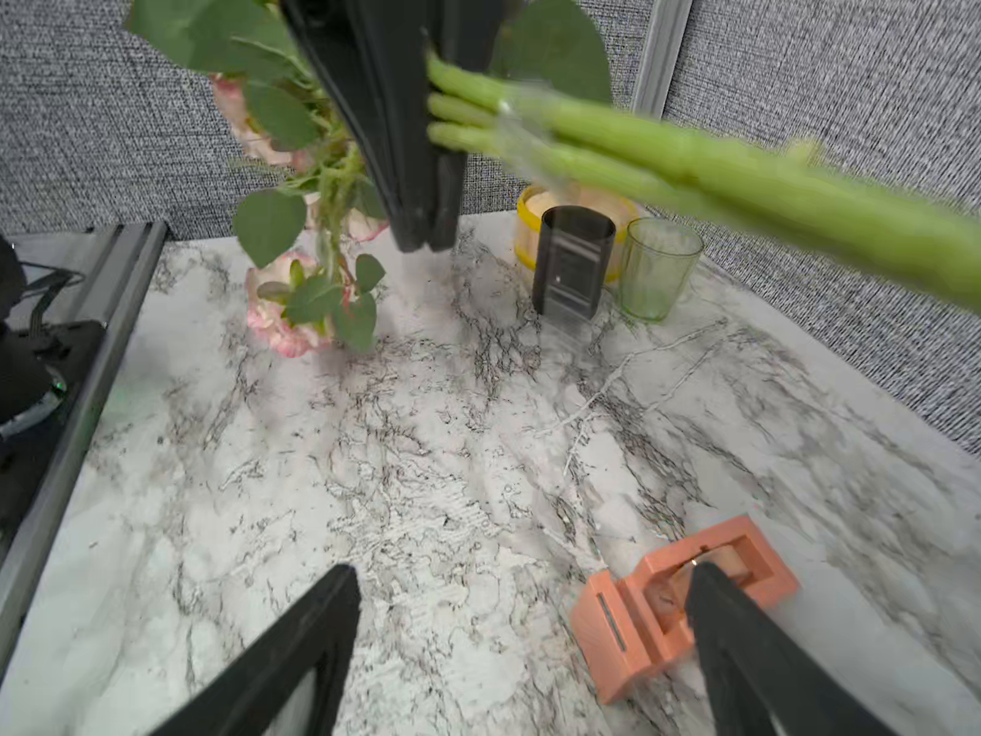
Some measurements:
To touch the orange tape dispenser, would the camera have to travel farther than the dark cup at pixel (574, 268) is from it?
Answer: no
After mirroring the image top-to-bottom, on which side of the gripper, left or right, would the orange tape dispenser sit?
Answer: right
